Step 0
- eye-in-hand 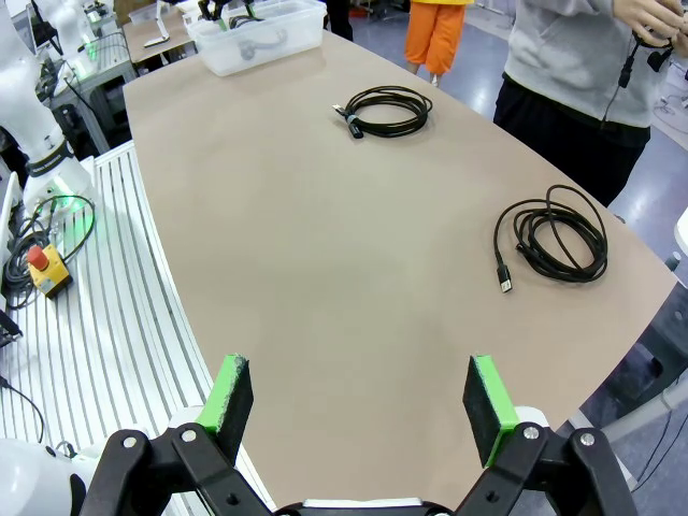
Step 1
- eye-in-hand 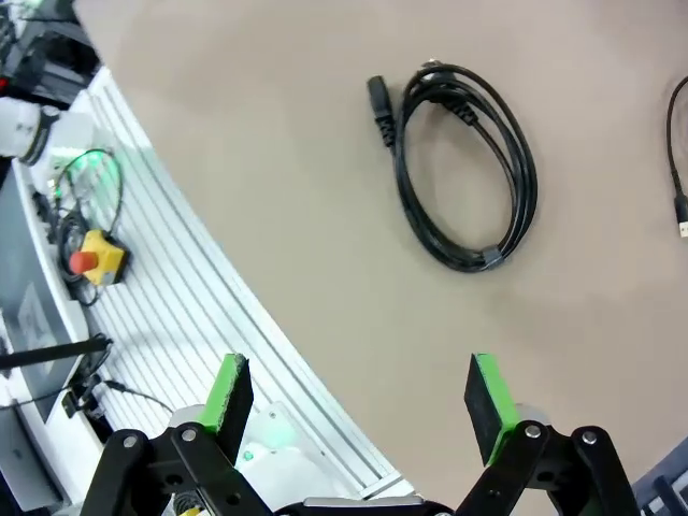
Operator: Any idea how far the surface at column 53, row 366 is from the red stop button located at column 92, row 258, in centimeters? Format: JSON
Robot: {"estimate_cm": 32.3}
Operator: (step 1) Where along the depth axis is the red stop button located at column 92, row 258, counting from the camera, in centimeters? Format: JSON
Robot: {"estimate_cm": 57.6}
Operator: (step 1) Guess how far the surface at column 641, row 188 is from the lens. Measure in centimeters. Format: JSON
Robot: {"estimate_cm": 25.4}
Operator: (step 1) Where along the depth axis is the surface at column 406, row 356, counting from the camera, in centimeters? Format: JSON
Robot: {"estimate_cm": 32.4}
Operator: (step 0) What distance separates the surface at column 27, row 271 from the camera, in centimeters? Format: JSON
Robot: {"estimate_cm": 67.3}
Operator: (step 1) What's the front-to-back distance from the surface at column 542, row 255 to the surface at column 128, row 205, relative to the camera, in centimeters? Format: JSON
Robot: {"estimate_cm": 35.8}
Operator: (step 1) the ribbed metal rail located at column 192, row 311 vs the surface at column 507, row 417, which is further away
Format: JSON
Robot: {"estimate": "ribbed metal rail located at column 192, row 311"}
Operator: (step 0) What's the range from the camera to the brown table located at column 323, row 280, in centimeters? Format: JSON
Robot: {"estimate_cm": 45.7}
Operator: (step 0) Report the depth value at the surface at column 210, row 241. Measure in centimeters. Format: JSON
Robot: {"estimate_cm": 50.4}
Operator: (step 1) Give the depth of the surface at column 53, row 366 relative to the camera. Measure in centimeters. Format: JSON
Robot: {"estimate_cm": 66.3}
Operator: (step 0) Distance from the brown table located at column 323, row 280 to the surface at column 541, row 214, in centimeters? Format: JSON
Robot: {"estimate_cm": 31.6}
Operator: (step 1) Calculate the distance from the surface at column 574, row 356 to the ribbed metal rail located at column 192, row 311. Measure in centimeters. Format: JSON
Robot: {"estimate_cm": 53.5}
